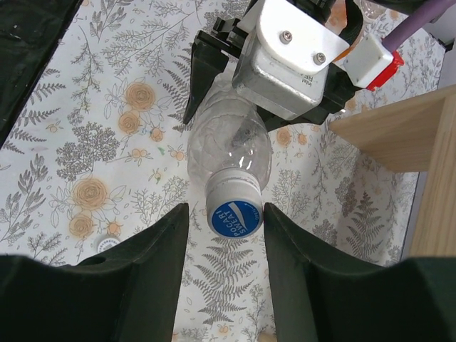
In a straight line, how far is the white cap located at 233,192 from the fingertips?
0.013 metres.
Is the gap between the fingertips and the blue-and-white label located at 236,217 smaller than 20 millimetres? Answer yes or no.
Yes
